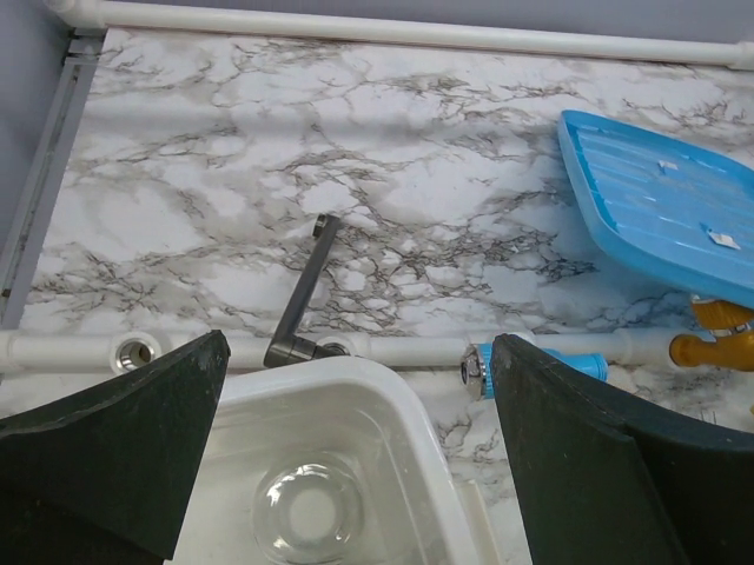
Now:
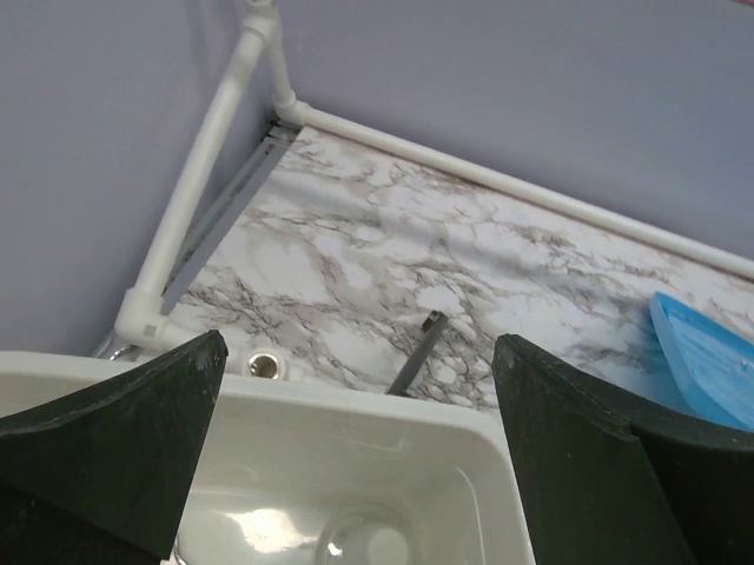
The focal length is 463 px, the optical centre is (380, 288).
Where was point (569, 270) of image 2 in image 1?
[466, 114]
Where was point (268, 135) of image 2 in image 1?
[68, 55]
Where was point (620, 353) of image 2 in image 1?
[536, 193]
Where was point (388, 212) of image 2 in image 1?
[242, 111]
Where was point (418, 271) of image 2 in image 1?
[296, 172]
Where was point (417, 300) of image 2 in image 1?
[302, 207]
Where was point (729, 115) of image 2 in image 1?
out of view
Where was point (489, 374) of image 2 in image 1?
[401, 265]
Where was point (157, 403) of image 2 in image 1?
on the gripper
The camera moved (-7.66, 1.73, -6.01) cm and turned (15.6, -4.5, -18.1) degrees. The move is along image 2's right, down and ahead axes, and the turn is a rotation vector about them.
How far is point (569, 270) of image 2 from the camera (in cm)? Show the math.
Match in image 1: (466, 114)
Lens distortion: small
With the camera's turn undone = (466, 114) rotated by (-15.6, 4.5, 18.1) degrees = (527, 283)
Disparity in x = 527 - 569 = -42 px
Pixels from centre = 527 - 380 = 147 px
Depth = (focal length × move right - pixels from centre × move ahead) / disparity = (463 × (-7.66) - 147 × (-6.01)) / (-42) = (-3546.58 - (-883.47)) / (-42) = -2663.11 / (-42) = 63.4 cm
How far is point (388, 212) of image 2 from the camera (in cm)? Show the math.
Match in image 1: (242, 111)
Lens distortion: small
With the camera's turn undone = (242, 111) rotated by (-15.6, 4.5, 18.1) degrees = (326, 220)
Disparity in x = 326 - 388 = -62 px
Pixels from centre = 326 - 380 = -54 px
Depth = (focal length × move right - pixels from centre × move ahead) / disparity = (463 × (-7.66) - (-54) × (-6.01)) / (-62) = (-3546.58 - 324.54) / (-62) = -3871.12 / (-62) = 62.4 cm
